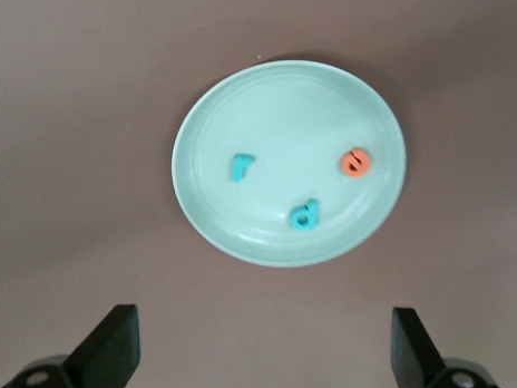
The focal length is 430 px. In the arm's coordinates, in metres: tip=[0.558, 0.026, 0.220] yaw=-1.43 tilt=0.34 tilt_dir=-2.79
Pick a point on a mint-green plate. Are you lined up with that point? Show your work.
Mint-green plate: at (293, 114)
Spot straight below the gripper: (262, 117)
Gap right in the image ≈ 0.026 m
Gap up in the image ≈ 0.002 m
Image right, in the arm's axes = (cos(yaw), sin(yaw)) = (cos(-1.43), sin(-1.43)) = (0.140, -0.990)
Image up, in the arm's axes = (-sin(yaw), cos(yaw)) = (0.990, 0.140)
Move = gap right * image right + gap up * image up = 0.026 * (0.140, -0.990) + 0.002 * (0.990, 0.140) = (0.006, -0.025) m
Target = tip + move = (0.558, 0.026) + (0.006, -0.025) = (0.564, 0.001) m
Distance to move = sqrt(0.006^2 + (-0.025)^2) = 0.026 m
Lined up (within 0.02 m)? 0.026 >= 0.02, so no
